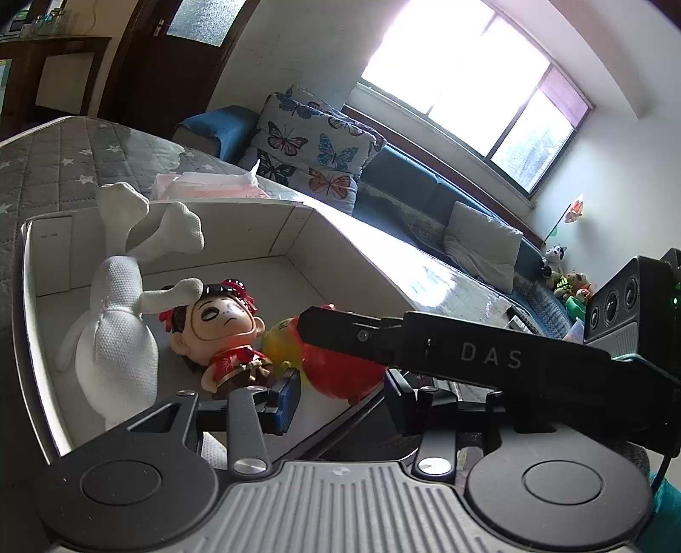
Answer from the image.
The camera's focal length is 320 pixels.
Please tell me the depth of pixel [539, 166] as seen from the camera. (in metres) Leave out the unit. 2.359
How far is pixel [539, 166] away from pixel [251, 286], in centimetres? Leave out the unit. 308.1
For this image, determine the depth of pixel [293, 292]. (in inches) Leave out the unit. 12.3
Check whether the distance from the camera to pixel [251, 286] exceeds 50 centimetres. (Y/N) N.
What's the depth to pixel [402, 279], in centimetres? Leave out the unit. 47.4
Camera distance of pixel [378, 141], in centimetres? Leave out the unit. 149.1
